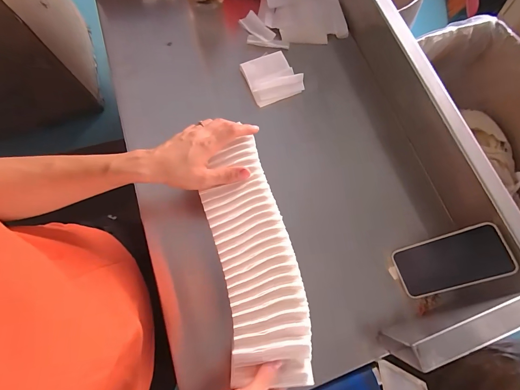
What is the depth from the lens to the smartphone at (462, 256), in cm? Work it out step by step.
Edge pixels: (397, 274), (507, 245)
True size parallel to the image plane ≈ 17.2 cm
Size in pixels = √((507 − 397)² + (274 − 245)²) = 114 px
Focal length ≈ 300 px
Depth = focal length × true size / size in pixels = 300 × 17.2 / 114 = 45.3 cm
